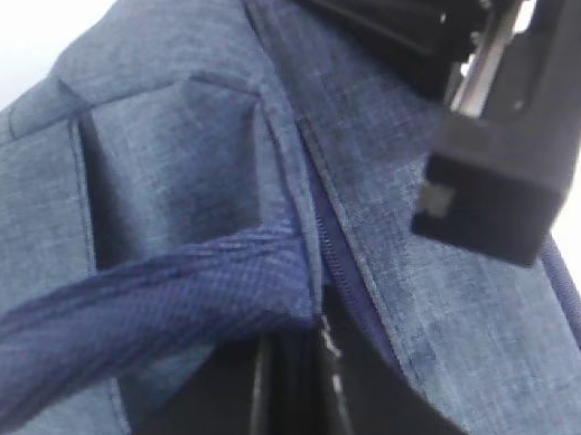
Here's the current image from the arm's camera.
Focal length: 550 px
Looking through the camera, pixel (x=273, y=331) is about 10cm away.
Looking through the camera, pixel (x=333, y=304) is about 11cm away.
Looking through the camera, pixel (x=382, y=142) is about 13cm away.
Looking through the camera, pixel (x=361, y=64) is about 13cm away.
